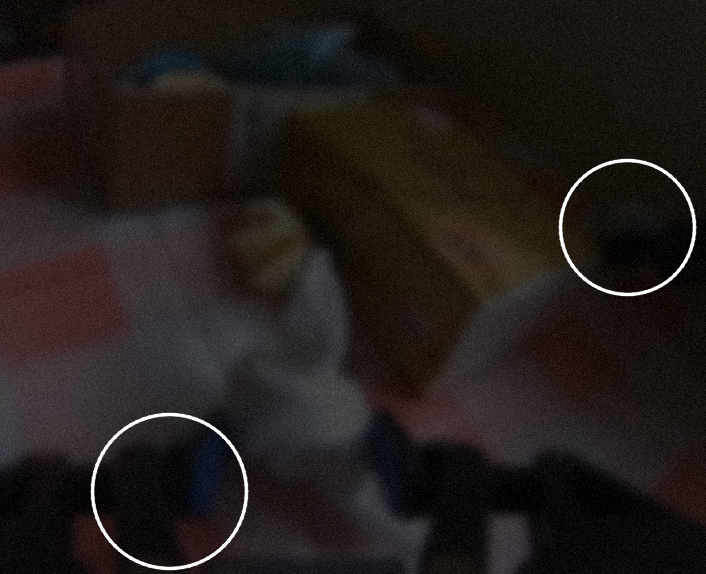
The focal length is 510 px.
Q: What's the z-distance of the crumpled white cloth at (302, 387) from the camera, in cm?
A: roughly 12.5 centimetres
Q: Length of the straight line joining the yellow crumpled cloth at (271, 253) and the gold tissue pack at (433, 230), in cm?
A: roughly 6.2 centimetres
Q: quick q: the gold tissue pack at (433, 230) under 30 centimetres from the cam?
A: yep
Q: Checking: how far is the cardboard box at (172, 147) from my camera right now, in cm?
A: roughly 21.7 centimetres
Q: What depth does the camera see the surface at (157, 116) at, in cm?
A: roughly 19.9 centimetres
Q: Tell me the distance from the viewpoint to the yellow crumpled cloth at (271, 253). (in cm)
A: roughly 19.7 centimetres
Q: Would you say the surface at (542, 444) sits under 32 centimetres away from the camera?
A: yep
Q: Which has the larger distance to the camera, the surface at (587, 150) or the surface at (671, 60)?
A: the surface at (587, 150)
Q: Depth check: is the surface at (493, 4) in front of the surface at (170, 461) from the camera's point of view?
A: nope
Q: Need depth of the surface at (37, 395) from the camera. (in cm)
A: roughly 15.9 centimetres
